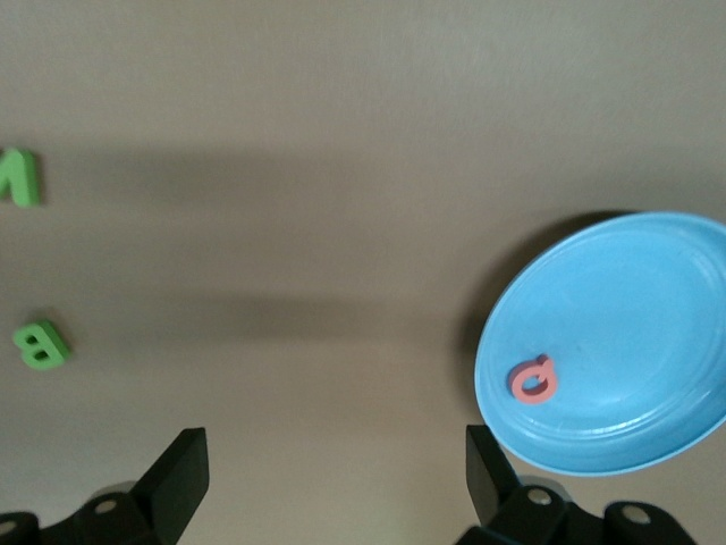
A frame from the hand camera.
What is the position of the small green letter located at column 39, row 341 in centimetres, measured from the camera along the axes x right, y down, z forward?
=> (-21.2, 4.3, 28.2)
